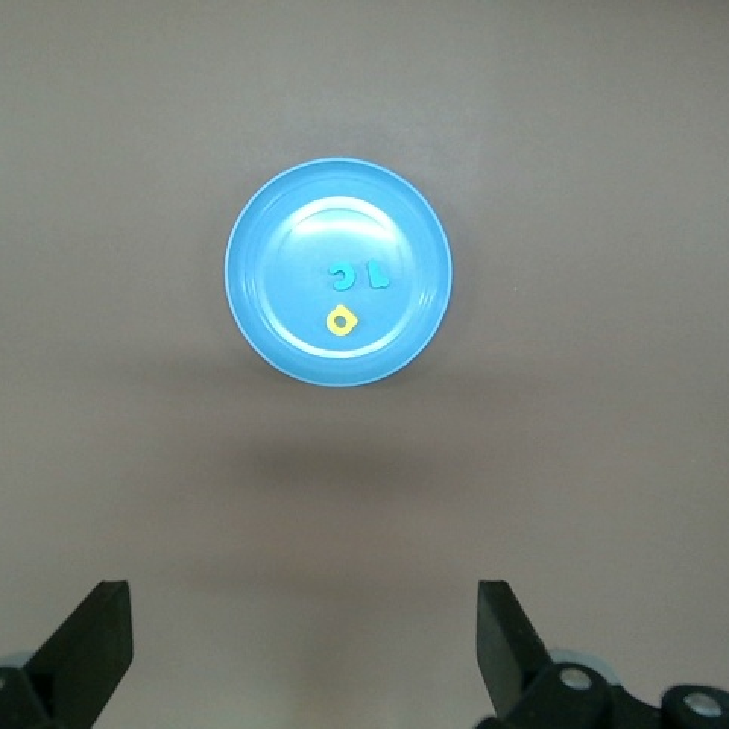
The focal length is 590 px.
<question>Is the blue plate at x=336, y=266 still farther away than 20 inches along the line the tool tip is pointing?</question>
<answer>No.</answer>
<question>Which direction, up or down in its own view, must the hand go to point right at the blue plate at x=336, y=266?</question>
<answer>Up.</answer>
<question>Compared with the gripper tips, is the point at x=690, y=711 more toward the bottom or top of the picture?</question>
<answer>Bottom.</answer>
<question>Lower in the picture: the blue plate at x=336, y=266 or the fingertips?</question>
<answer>The fingertips.</answer>
